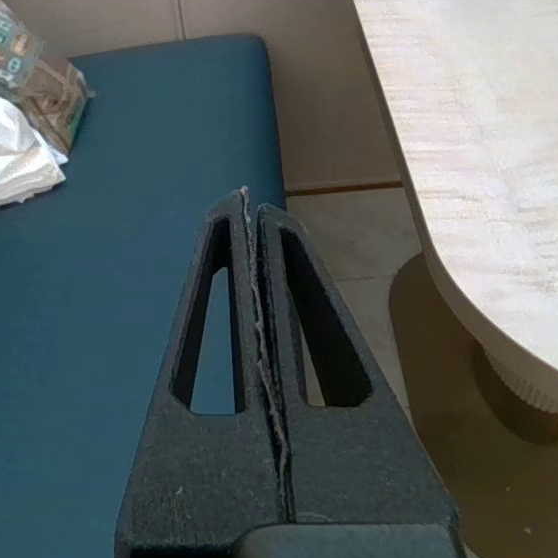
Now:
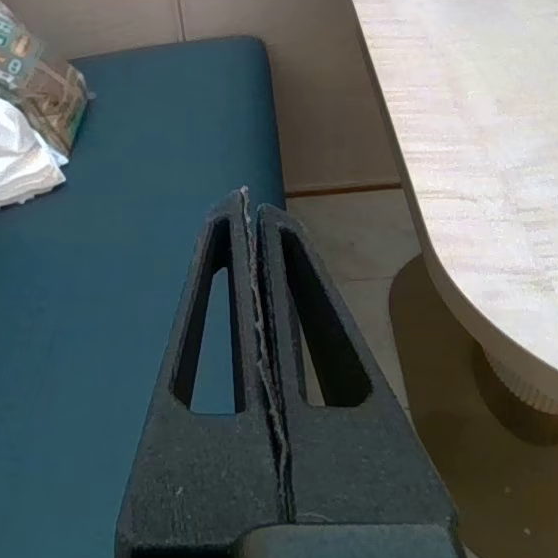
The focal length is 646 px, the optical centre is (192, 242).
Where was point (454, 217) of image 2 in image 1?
[455, 217]
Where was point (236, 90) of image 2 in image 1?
[236, 88]
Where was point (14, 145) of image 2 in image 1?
[13, 144]
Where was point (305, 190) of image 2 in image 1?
[305, 189]
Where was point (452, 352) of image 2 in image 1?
[452, 351]
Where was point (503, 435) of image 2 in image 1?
[503, 434]
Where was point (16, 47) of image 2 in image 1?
[15, 45]
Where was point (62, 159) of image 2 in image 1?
[62, 158]
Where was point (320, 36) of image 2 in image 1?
[320, 34]
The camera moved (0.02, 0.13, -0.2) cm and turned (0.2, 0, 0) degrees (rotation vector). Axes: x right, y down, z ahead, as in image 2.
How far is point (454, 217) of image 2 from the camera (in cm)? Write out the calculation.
In image 1: (455, 217)
Lens distortion: small
With the camera's turn undone = (455, 217) rotated by (-0.2, 0, 0) degrees = (455, 219)
Parallax in y = 219 − 217 = 2 px, too small to triangulate
Depth ≈ 39.5 cm
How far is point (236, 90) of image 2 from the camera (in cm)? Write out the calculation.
In image 1: (236, 88)
Lens distortion: small
With the camera's turn undone = (236, 88) rotated by (-0.2, 0, 0) degrees = (236, 90)
Parallax in x = 236 − 236 = 0 px, too small to triangulate
Depth ≈ 121.6 cm
